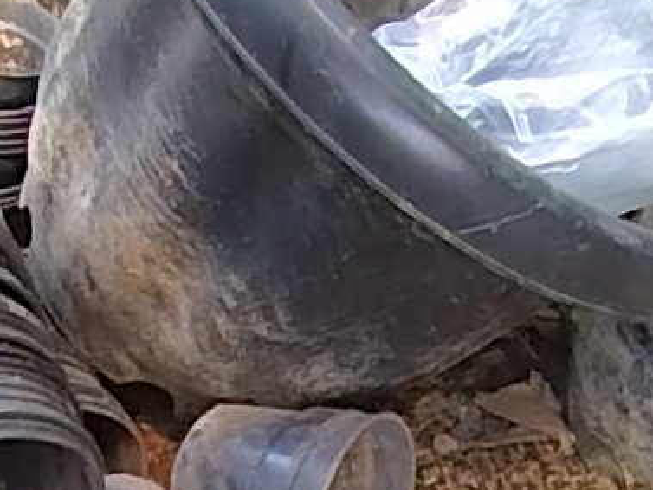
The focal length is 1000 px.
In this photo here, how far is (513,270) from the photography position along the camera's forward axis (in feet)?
1.468

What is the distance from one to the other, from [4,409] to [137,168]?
6.12 inches

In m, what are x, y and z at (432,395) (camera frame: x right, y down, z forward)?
(0.083, 0.118, 0.788)

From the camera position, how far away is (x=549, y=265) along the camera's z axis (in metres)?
0.452

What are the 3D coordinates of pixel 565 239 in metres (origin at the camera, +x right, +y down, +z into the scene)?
(0.107, -0.002, 0.443)

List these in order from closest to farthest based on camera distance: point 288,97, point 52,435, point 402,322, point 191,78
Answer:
point 288,97
point 52,435
point 191,78
point 402,322

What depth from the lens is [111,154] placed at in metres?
0.586

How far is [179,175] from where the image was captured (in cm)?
54.2

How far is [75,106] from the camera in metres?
0.595

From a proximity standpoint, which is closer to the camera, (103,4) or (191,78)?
(191,78)

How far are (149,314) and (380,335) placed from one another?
0.141 m

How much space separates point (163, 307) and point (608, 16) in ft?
1.006

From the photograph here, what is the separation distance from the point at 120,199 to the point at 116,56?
0.081 m

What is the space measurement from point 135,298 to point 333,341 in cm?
12.2

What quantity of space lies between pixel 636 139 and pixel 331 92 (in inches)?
7.40

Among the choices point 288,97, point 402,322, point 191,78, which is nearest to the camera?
point 288,97

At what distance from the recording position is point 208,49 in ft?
1.621

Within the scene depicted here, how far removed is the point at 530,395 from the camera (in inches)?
30.61

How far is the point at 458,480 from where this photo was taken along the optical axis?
723 mm

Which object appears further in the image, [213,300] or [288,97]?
[213,300]

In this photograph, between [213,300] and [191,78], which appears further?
[213,300]

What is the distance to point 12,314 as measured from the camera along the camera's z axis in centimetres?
52.4

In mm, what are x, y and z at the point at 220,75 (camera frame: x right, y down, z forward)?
(-52, -83, 490)
